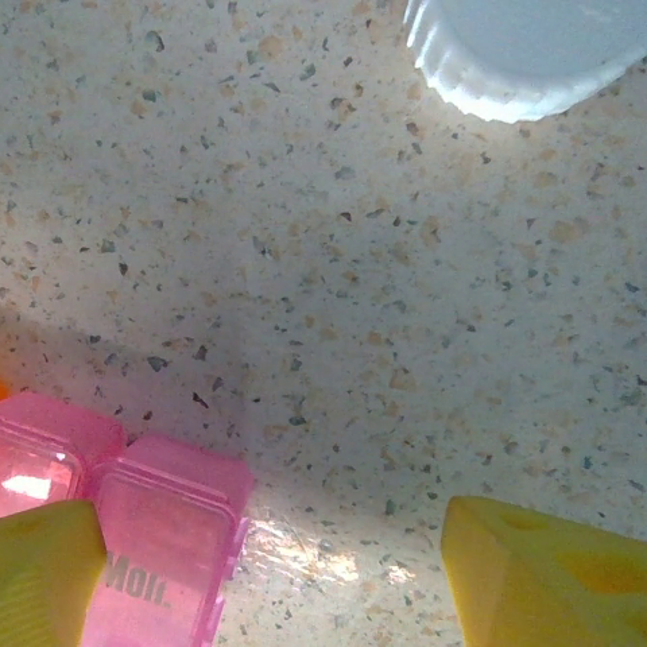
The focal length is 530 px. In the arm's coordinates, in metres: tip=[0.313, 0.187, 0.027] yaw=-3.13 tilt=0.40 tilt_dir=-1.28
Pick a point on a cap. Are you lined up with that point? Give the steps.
Cap: pixel (529, 47)
Spot straight below the gripper: (278, 486)
Offset right in the picture ~ 0.043 m
Offset up in the picture ~ 0.080 m
Picture right, in the arm's axes = (cos(yaw), sin(yaw)) = (cos(-3.13), sin(-3.13)) = (-1.000, -0.012)
Picture up, in the arm's axes = (-sin(yaw), cos(yaw)) = (0.012, -1.000)
Move = offset right * picture right + offset up * picture up = 0.043 * (-1.000, -0.012) + 0.080 * (0.012, -1.000) = (-0.042, -0.081) m
Goal = tip + move = (0.313, 0.187) + (-0.042, -0.081) = (0.271, 0.106) m
Distance to move = sqrt((-0.042)**2 + (-0.081)**2) = 0.091 m
Lined up (within 0.02 m)? 0.091 >= 0.02, so no
